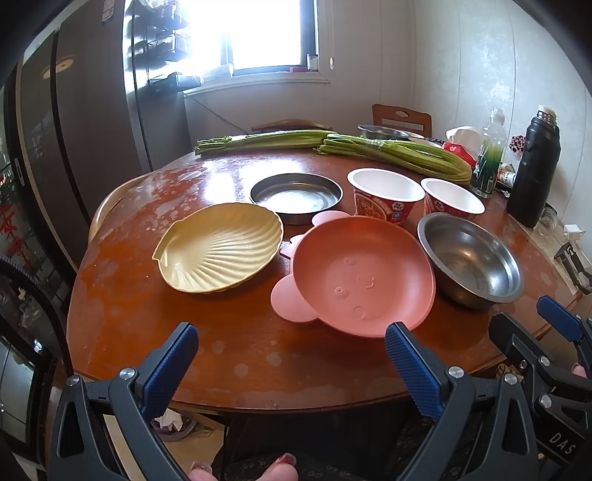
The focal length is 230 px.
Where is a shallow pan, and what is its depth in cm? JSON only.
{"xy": [296, 196], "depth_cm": 35.0}
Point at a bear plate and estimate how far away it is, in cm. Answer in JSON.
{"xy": [355, 278], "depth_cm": 21.6}
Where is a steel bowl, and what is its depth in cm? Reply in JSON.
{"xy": [470, 259], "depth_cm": 22.9}
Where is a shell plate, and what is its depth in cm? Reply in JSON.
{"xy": [218, 252], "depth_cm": 24.7}
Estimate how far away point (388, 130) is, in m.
0.61
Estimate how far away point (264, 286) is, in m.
0.21
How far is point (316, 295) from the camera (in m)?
0.19
